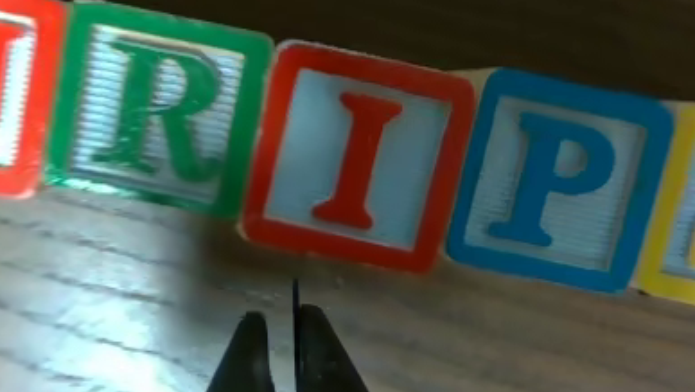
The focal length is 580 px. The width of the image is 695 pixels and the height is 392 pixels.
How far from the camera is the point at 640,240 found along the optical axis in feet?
0.313

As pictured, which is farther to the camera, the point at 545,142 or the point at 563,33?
the point at 563,33

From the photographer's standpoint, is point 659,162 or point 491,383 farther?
point 491,383

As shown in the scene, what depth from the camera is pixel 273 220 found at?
0.286ft

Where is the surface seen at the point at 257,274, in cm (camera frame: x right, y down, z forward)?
(-1.9, 1.6, 11.9)

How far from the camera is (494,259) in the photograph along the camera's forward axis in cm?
9.3

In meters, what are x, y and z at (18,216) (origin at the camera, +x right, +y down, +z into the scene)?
(-0.066, 0.004, 0.110)

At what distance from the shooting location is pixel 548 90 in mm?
89

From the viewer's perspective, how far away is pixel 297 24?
11.1 cm

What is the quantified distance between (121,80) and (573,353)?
0.106 metres

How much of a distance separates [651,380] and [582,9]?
0.256ft

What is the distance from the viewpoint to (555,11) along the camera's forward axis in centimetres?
11.8

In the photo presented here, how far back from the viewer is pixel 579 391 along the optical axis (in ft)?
0.434

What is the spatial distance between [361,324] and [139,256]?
0.048 meters

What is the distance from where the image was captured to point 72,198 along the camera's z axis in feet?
0.364

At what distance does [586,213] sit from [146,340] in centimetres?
8.5

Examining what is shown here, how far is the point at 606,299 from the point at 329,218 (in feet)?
0.234

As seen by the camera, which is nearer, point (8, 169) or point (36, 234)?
point (8, 169)

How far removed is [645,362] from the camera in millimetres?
133

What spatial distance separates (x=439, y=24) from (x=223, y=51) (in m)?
0.050

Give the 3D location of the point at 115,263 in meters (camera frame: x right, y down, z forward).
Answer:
(-0.047, 0.014, 0.115)
